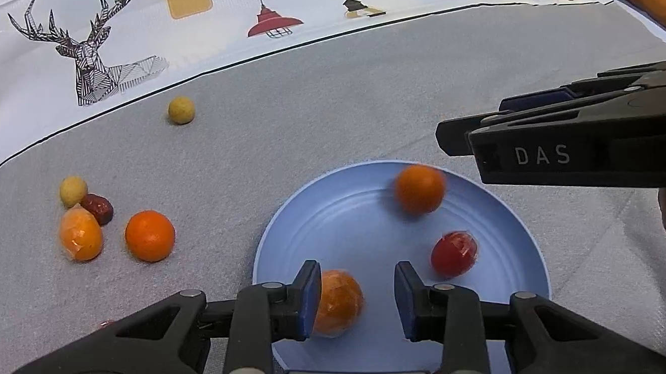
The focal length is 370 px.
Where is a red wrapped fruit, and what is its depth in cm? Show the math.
Pixel: (454, 253)
Opposite edges: (435, 271), (473, 237)
Size in the image = sqrt((473 - 435)**2 + (271 - 237)**2) = 51 px
Real size ~ 3.6 cm
Depth = focal length * real size / size in the image = 370 * 3.6 / 51 = 26.1 cm
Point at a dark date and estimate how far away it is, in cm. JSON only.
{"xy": [98, 208], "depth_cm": 24.2}
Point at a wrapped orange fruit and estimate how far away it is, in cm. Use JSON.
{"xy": [81, 234], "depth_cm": 21.3}
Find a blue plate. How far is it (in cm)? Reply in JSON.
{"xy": [371, 236], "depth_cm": 27.0}
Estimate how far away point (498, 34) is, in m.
0.535
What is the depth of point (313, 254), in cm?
25.3
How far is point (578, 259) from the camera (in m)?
0.274
